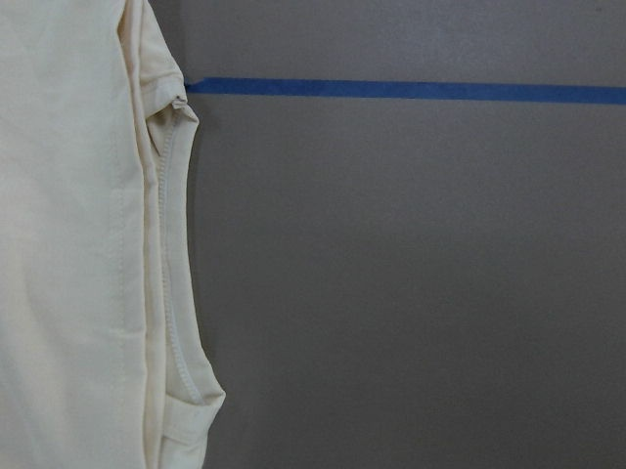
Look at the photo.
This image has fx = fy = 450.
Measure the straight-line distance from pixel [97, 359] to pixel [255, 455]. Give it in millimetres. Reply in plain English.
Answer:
roughly 97mm
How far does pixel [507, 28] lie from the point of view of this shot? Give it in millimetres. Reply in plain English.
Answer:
Somewhere near 257mm.
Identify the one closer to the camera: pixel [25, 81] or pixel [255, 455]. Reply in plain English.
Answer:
Pixel [255, 455] sits closer.
